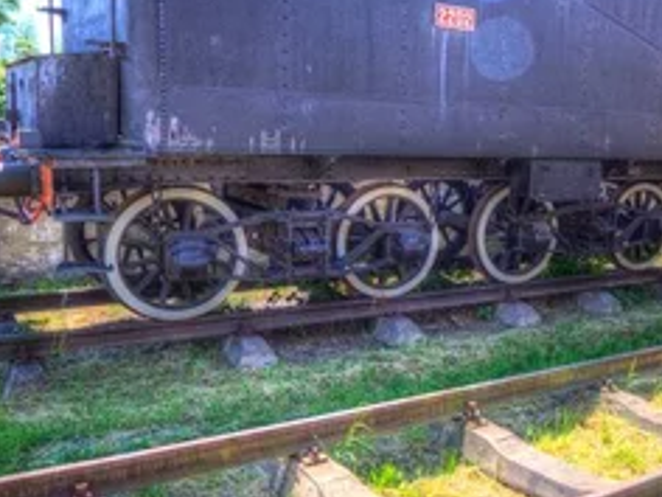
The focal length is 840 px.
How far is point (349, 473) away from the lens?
159 inches

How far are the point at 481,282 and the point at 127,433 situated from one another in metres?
4.85

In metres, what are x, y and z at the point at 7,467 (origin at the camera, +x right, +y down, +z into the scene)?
(-1.65, 1.15, 4.97)

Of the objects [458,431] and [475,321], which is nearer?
[458,431]

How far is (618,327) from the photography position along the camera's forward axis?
727cm

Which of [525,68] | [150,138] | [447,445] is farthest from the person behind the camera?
[525,68]

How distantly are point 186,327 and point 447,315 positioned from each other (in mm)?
2384

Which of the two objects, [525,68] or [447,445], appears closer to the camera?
[447,445]

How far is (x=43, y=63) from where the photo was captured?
24.0 ft

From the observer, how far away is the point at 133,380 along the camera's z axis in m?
6.51

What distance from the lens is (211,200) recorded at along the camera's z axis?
24.9 feet

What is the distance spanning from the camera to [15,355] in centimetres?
673

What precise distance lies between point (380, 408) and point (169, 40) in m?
3.60

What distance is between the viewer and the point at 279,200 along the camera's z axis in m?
7.85

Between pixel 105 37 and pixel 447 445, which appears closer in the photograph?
pixel 447 445

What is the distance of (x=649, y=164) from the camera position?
31.7 feet

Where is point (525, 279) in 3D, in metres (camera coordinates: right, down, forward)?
(2.11, 0.34, 8.89)

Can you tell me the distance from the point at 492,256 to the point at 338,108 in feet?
8.71

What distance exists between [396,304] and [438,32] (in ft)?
8.31

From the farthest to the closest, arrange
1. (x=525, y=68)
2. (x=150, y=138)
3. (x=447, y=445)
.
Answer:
1. (x=525, y=68)
2. (x=150, y=138)
3. (x=447, y=445)

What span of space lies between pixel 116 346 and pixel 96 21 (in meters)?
2.82

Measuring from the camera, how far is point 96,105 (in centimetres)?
710

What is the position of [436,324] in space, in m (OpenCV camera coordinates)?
(0.99, 0.71, 7.81)
